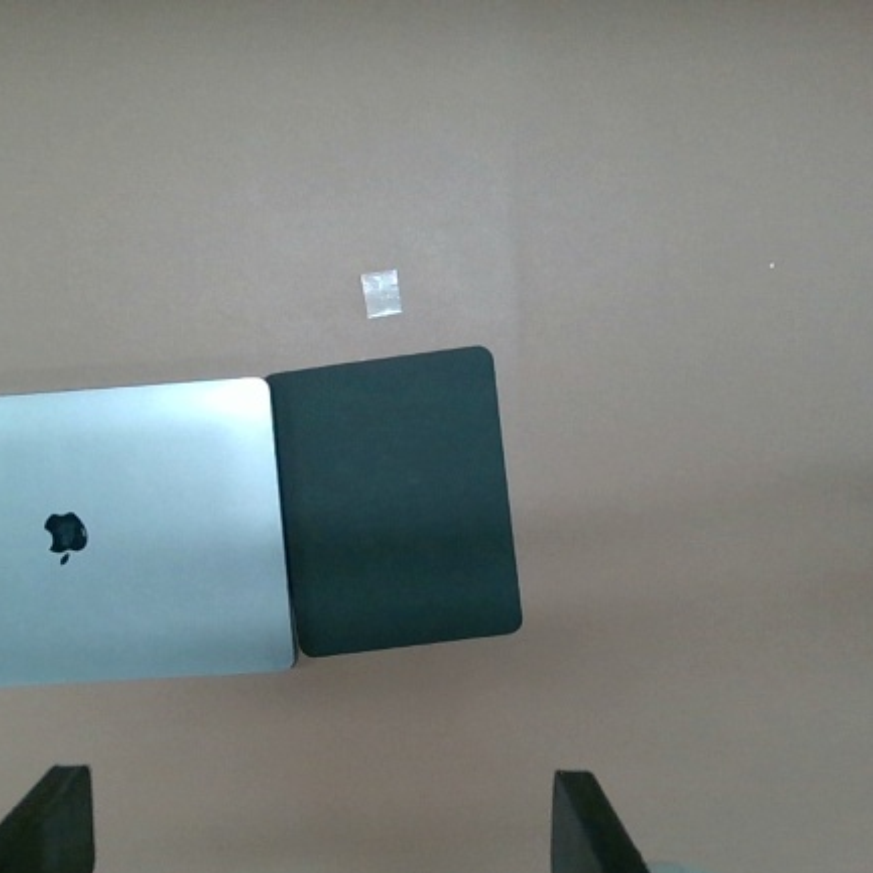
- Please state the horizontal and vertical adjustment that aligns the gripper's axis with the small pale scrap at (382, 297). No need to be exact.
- 2 cm right and 16 cm up
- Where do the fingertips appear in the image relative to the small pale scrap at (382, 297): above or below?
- below
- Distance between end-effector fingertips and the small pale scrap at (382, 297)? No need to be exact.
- 42 cm
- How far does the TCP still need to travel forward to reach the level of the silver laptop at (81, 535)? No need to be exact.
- 38 cm
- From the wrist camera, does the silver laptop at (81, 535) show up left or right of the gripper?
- left
